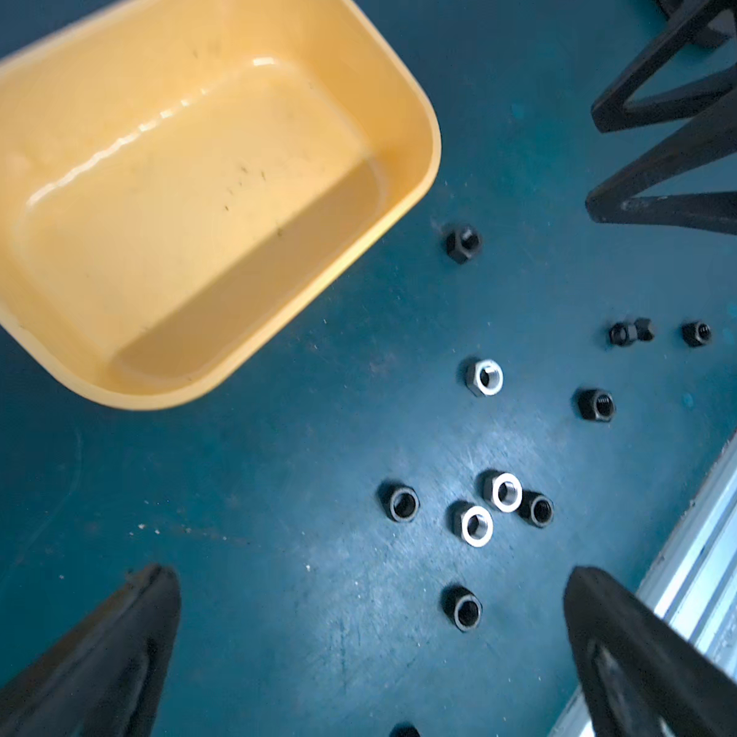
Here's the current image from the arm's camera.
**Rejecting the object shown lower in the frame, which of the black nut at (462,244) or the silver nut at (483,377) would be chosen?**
the black nut

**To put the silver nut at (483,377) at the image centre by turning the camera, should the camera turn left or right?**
right

